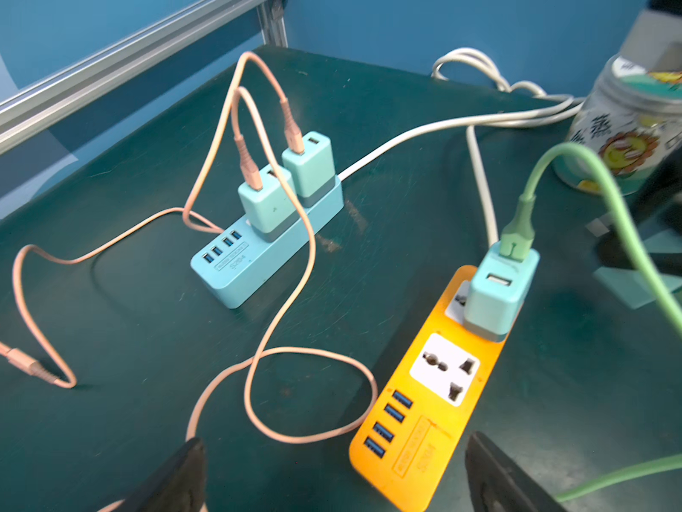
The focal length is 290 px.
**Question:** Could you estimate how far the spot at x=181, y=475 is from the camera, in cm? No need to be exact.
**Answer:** 7 cm.

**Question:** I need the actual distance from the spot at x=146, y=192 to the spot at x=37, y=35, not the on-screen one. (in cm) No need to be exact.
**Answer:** 18 cm.

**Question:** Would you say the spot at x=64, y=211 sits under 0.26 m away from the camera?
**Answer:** Nope.

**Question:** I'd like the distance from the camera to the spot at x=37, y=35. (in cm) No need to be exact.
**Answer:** 32 cm.

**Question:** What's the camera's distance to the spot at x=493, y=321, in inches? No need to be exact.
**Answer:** 7 in.

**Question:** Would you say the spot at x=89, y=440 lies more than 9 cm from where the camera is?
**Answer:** Yep.

